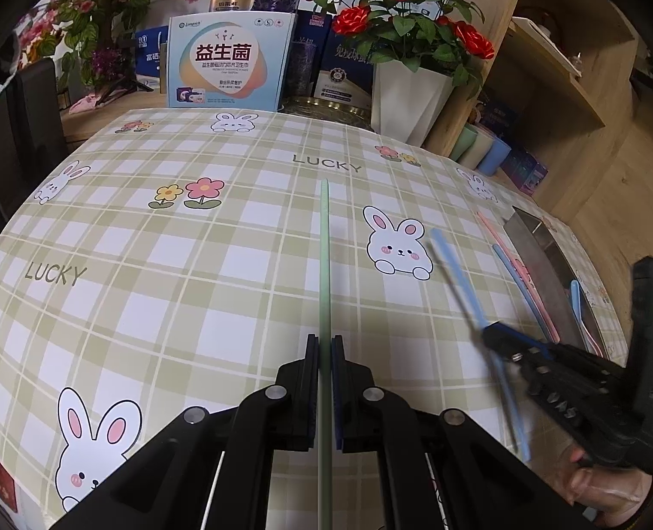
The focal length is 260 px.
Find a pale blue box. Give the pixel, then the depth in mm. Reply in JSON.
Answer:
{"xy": [229, 60], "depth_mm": 396}

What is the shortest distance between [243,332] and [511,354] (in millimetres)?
187

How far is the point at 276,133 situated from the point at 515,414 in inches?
18.06

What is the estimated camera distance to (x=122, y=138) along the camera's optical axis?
0.29 meters

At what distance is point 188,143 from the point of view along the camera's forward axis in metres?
0.30

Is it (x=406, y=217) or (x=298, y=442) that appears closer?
(x=298, y=442)

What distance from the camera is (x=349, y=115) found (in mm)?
580

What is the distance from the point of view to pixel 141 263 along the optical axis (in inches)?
6.89

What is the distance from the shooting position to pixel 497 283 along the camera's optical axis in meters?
0.26

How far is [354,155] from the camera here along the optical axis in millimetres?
368

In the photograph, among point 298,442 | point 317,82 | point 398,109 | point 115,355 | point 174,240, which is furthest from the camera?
point 317,82

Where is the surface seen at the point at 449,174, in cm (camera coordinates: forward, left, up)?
(42.6, -22.5, 16.6)

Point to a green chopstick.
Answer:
(324,254)

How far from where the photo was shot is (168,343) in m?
0.14

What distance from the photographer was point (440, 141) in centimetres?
47.7

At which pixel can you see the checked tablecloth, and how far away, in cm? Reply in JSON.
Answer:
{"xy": [188, 263], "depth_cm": 18.7}

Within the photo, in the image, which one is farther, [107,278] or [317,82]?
[317,82]

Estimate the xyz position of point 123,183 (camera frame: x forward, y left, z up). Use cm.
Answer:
(22.9, 23.4, 9.7)

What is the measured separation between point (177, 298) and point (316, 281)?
0.11 meters

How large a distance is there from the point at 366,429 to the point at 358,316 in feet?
0.42
